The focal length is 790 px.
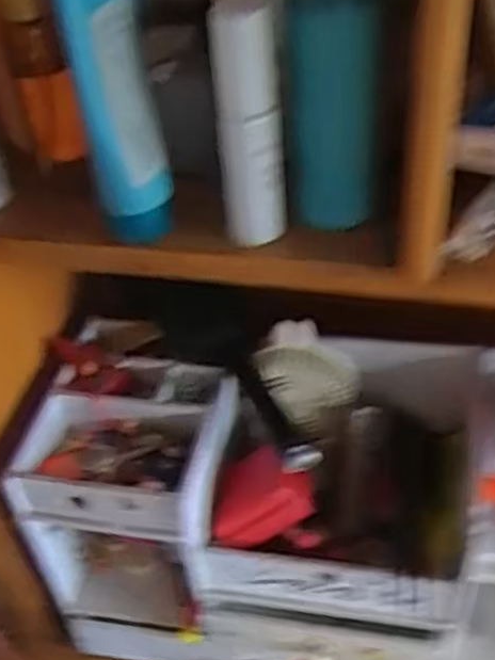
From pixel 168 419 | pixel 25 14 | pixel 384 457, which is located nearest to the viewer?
pixel 25 14

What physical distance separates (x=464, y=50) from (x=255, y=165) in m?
0.187

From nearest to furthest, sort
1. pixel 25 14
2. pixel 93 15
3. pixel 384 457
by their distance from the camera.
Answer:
pixel 93 15 < pixel 25 14 < pixel 384 457

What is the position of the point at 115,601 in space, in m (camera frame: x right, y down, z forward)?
(-0.114, 0.235, 0.659)

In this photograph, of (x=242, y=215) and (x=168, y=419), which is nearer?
(x=242, y=215)

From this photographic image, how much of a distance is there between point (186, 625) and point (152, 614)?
1.26 inches

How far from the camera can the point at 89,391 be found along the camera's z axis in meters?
0.612

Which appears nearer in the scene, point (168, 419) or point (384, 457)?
point (168, 419)

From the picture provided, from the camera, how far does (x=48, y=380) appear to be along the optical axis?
25.03 inches

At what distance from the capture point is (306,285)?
1.439 ft

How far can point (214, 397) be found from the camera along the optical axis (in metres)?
0.599

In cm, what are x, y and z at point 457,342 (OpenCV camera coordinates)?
(16.2, 1.1, 61.5)

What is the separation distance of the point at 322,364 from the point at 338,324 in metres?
0.033

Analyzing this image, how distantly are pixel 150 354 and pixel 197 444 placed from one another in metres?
0.097

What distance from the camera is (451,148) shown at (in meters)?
0.446

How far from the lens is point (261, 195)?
17.09 inches

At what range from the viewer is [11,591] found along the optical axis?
616mm

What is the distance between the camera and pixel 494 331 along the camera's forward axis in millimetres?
601

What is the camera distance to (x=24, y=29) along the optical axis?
44.5cm

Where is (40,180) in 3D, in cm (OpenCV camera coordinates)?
(-13.0, -9.2, 51.4)

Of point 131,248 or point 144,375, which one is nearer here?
point 131,248

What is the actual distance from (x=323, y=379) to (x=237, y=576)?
164 millimetres

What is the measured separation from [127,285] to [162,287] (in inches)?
1.86
